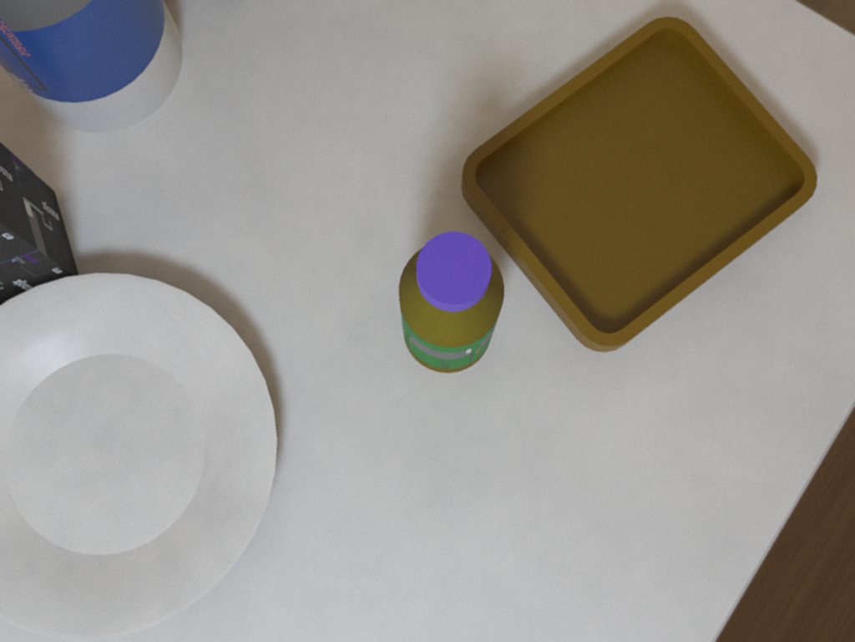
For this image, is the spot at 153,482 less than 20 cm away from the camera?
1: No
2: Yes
1
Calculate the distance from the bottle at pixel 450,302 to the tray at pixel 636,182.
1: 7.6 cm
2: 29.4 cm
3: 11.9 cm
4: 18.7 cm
4
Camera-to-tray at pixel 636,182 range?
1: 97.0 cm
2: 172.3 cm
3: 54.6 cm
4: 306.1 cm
3
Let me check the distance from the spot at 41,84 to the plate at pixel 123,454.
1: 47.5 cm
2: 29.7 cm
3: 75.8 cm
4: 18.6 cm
4
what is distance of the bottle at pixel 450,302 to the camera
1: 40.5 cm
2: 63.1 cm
1
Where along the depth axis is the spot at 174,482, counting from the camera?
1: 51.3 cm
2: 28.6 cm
1
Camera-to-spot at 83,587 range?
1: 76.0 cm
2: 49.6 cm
2
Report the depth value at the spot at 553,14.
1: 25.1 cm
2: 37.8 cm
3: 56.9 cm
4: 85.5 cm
3
